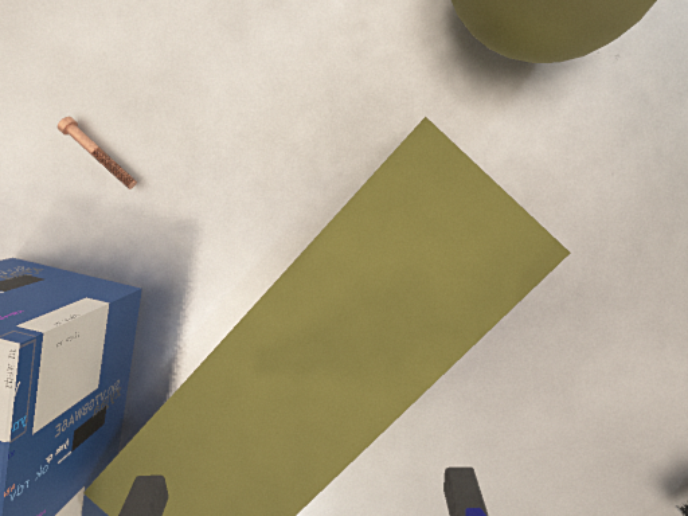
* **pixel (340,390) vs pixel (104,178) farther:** pixel (104,178)
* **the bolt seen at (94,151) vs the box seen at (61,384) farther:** the bolt
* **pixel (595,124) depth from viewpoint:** 16 cm
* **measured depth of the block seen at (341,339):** 15 cm
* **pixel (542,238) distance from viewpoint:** 14 cm
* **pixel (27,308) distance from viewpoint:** 15 cm
